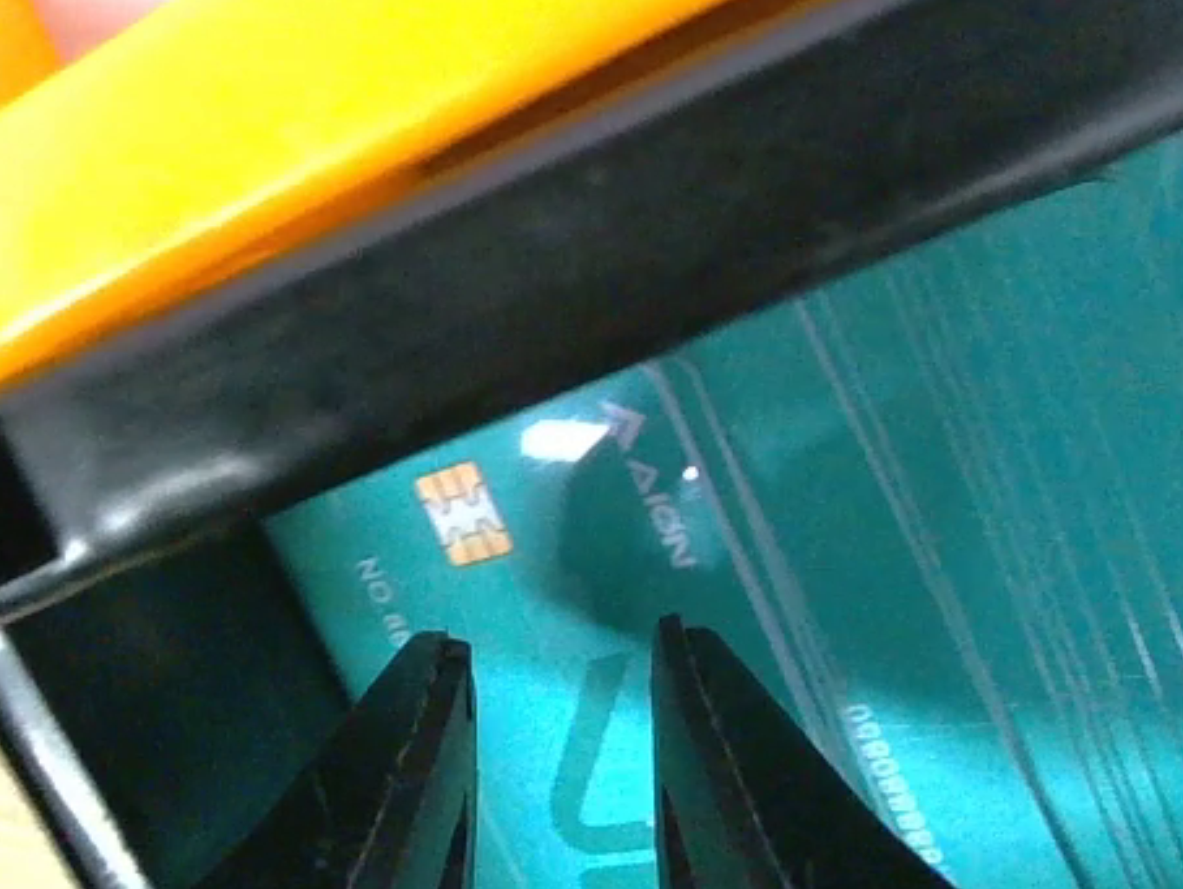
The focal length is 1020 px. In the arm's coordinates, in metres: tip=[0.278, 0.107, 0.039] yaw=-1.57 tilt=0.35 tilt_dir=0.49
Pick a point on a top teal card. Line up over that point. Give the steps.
Top teal card: at (973, 488)
Going straight down, the gripper lands at: (581, 637)
Gap right in the picture ≈ 0.038 m
Gap up in the picture ≈ 0.018 m
Picture right, in the arm's axes = (cos(yaw), sin(yaw)) = (cos(-1.57), sin(-1.57)) = (0.001, -1.000)
Picture up, in the arm's axes = (-sin(yaw), cos(yaw)) = (1.000, 0.001)
Move = gap right * picture right + gap up * picture up = 0.038 * (0.001, -1.000) + 0.018 * (1.000, 0.001) = (0.018, -0.038) m
Goal = tip + move = (0.278, 0.107) + (0.018, -0.038) = (0.296, 0.069) m
Length of the move = sqrt(0.018^2 + (-0.038)^2) = 0.042 m
Already lined up (within 0.02 m)? 0.042 >= 0.02, so no
